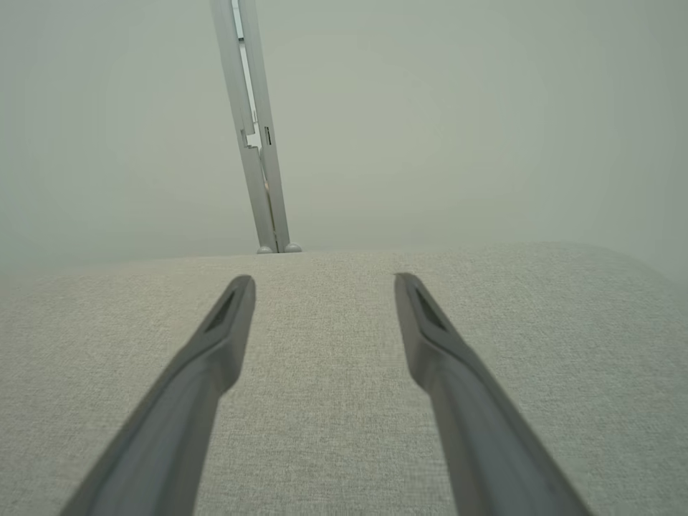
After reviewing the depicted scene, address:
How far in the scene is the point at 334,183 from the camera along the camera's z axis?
75.7 centimetres

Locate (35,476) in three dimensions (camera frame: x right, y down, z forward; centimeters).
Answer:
(-20.7, 14.8, 21.3)

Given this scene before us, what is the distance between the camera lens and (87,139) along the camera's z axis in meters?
0.704

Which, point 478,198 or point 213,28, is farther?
point 478,198

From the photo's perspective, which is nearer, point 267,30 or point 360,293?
point 360,293

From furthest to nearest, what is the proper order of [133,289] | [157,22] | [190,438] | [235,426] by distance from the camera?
[157,22]
[133,289]
[235,426]
[190,438]

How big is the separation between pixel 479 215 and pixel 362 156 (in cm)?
28.2

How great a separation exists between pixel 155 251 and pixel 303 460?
76.1 centimetres

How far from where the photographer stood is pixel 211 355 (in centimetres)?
7.7

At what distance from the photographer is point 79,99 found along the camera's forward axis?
0.667 m

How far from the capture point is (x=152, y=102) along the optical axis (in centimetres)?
67.4

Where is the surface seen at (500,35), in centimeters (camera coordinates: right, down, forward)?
(27.1, -38.6, 62.6)

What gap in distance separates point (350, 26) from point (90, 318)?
0.617m

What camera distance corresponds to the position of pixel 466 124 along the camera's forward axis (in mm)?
697

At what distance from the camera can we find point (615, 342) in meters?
0.308

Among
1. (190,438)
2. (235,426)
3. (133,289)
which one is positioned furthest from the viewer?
(133,289)

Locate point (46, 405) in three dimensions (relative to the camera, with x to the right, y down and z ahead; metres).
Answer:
(-0.241, 0.121, 0.262)

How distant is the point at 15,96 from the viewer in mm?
661

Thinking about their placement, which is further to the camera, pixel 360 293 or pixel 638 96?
pixel 638 96

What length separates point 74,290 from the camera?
431 millimetres

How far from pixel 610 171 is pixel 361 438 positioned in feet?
2.530

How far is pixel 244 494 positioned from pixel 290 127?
644 mm

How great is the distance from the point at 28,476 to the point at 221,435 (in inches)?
5.25
